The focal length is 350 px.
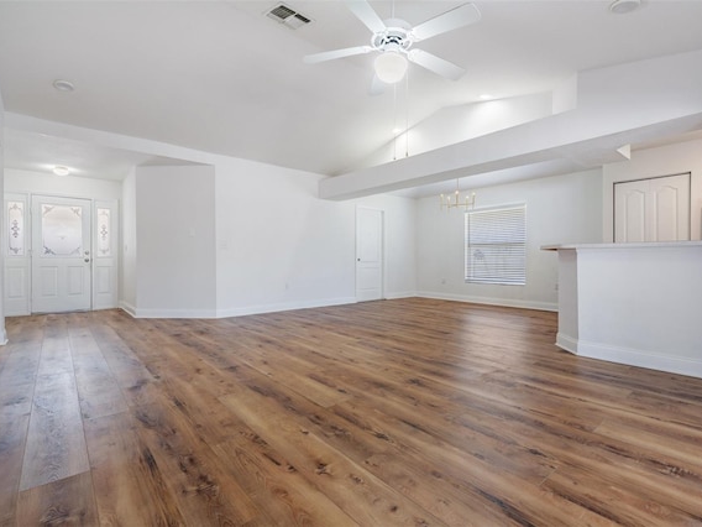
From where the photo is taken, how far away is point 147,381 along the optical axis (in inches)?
109

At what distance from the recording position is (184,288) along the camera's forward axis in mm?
5812

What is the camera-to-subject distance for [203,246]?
5816mm

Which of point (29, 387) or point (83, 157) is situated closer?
point (29, 387)

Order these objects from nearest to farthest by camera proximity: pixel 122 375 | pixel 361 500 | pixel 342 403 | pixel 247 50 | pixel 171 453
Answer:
1. pixel 361 500
2. pixel 171 453
3. pixel 342 403
4. pixel 122 375
5. pixel 247 50

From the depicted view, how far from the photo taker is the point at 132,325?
16.7 ft

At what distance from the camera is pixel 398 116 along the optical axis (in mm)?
5610

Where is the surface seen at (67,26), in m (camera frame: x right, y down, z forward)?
(-2.55, -2.14, 3.28)

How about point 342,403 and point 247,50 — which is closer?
point 342,403

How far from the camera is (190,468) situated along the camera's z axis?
63.0 inches

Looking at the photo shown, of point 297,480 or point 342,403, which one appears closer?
point 297,480

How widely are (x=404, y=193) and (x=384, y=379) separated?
6.13 meters

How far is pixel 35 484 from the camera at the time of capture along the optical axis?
152 cm

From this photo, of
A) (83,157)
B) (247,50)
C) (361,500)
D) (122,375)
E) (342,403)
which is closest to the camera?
(361,500)

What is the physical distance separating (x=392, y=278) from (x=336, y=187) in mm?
2836

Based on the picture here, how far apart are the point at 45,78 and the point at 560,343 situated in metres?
6.14

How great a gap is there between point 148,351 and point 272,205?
11.3ft

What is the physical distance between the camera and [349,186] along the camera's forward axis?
636 cm

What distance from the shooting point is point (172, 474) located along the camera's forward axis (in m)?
1.56

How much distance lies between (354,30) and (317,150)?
113 inches

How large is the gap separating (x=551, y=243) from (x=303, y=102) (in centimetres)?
508

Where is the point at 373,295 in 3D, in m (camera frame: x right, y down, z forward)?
(0.54, 0.72, 8.04)

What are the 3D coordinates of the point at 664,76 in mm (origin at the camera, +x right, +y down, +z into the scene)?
(2763, -1650, 2987)
